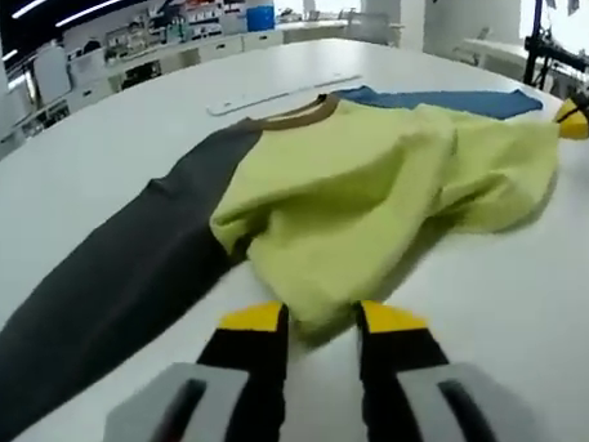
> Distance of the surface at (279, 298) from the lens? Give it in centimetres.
13.9 centimetres.
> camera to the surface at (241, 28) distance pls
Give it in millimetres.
2166 millimetres.
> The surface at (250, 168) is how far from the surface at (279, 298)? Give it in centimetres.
12.4 centimetres.
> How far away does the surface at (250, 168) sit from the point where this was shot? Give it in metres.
0.225 metres.
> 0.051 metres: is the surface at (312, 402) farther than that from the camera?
Yep.
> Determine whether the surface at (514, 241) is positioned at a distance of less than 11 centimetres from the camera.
Nope.
